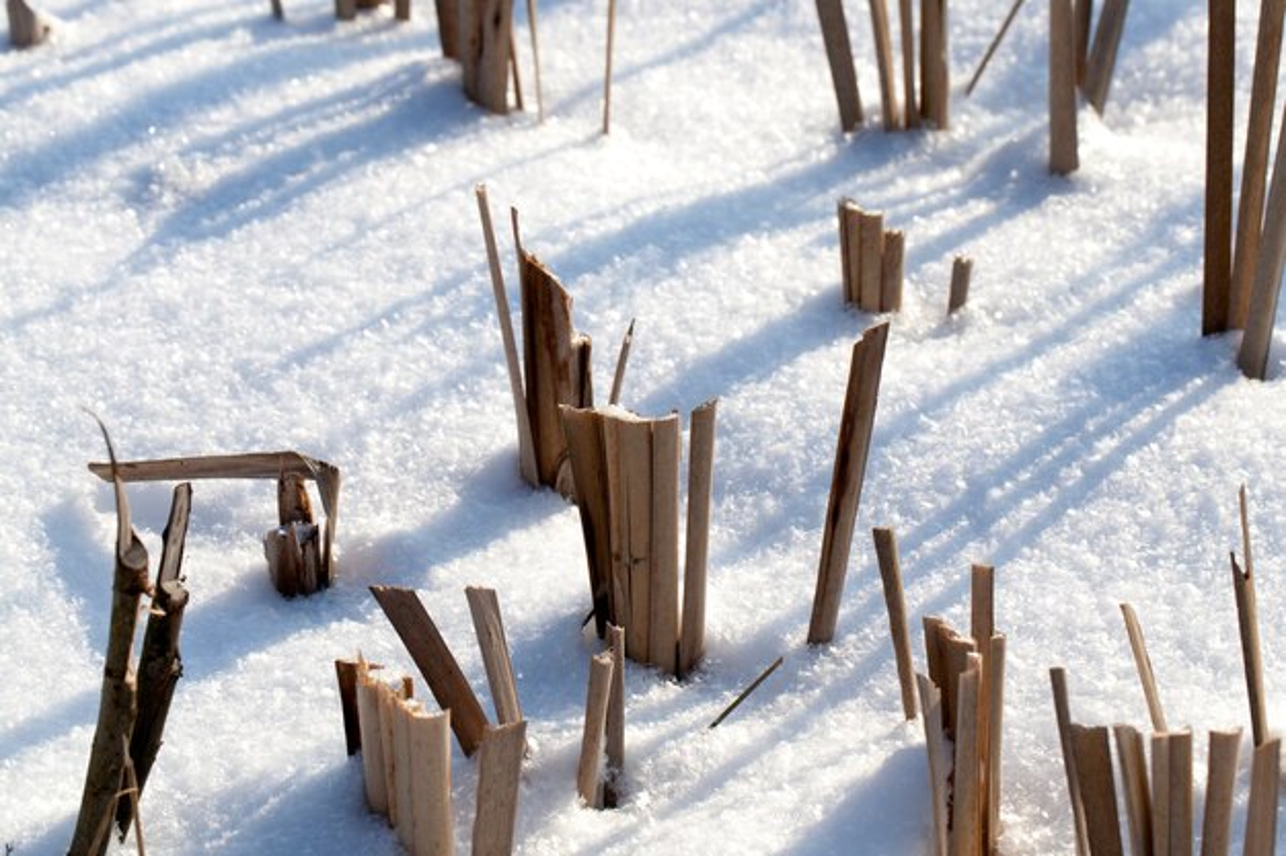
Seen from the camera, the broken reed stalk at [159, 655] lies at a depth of 1056 millimetres.
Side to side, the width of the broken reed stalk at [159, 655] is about 14 millimetres.
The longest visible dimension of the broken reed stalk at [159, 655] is 135 millimetres.
